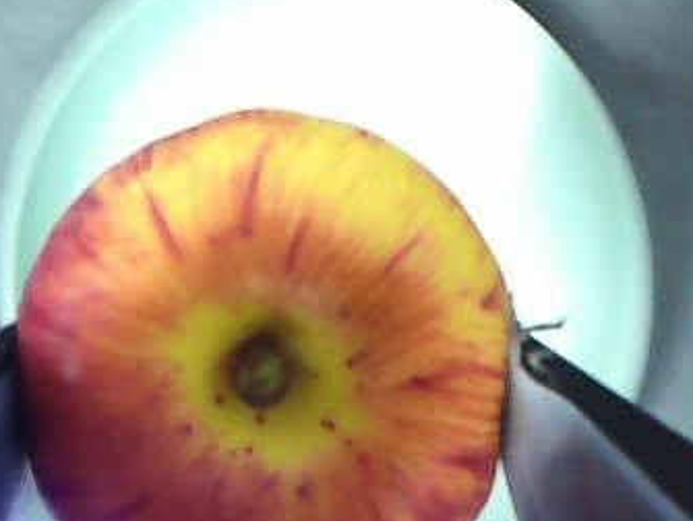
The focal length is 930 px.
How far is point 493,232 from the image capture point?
28.2 cm

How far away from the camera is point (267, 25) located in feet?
0.988

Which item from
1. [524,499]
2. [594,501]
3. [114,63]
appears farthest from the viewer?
[114,63]

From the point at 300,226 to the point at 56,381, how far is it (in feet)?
0.120

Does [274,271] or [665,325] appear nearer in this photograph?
[274,271]

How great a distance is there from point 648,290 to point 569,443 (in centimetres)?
15.0

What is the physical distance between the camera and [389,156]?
4.79 inches

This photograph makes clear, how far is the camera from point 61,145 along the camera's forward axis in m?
0.307

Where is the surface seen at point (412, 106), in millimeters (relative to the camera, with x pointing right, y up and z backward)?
(21, 48, -291)

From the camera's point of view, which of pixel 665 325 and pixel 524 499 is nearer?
pixel 524 499

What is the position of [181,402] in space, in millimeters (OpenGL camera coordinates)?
(-21, -18, -117)

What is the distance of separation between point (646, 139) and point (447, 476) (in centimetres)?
18.2

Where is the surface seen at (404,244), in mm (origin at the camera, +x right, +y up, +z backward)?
(7, 2, -119)

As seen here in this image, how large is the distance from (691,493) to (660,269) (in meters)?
0.191

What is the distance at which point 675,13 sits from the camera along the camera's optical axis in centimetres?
27.4

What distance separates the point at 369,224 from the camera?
0.119 metres

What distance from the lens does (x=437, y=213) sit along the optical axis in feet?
0.396

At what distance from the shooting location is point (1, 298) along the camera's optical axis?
0.335 metres

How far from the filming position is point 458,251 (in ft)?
0.397

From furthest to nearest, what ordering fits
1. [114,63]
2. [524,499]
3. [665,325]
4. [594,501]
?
1. [114,63]
2. [665,325]
3. [524,499]
4. [594,501]

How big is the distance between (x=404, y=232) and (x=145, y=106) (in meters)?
0.211
